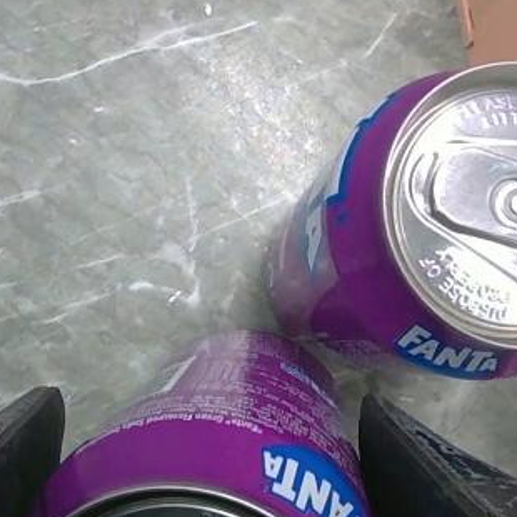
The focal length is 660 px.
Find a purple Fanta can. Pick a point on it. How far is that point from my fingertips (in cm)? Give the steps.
Where the fingertips would meet: at (223, 413), depth ≈ 14.9 cm
Purple Fanta can: at (477, 230), depth ≈ 11.9 cm
Ahead = object depth − fingertip depth = 11.9 − 14.9 = -3.0 cm
Right of the fingertips ≈ 4.6 cm
Down from the fingertips ≈ -3.7 cm
Total distance = √(ahead² + right² + down²) = √((-3.0)² + 4.6² + (-3.7)²) = 6.6 cm
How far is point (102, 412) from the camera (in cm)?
22.5
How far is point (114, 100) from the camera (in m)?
0.23
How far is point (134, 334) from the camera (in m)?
0.23
